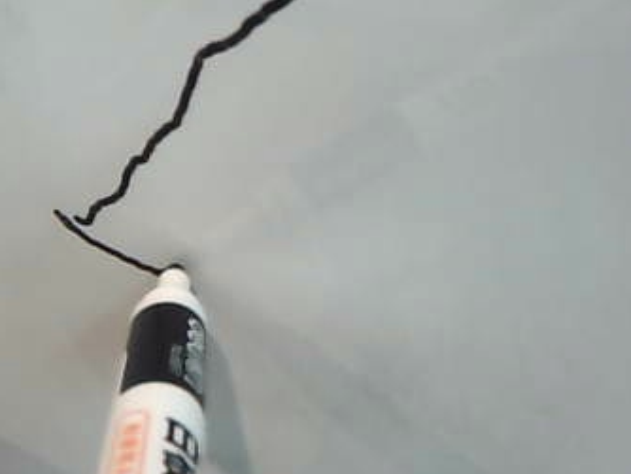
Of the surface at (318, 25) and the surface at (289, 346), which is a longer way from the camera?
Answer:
The surface at (289, 346)
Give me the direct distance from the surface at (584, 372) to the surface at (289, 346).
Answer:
59 mm
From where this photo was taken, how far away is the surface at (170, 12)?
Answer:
148 mm
